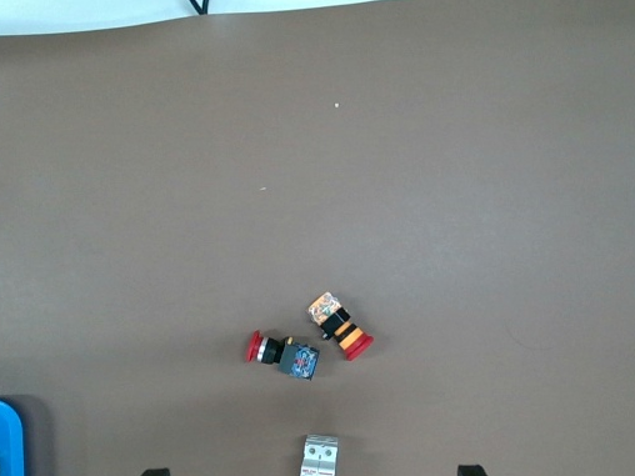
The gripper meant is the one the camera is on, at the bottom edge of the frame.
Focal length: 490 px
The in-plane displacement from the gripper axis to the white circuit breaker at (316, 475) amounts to 0.7 in to the left and 6.4 in down.
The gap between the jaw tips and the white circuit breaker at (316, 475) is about 14.2 in.
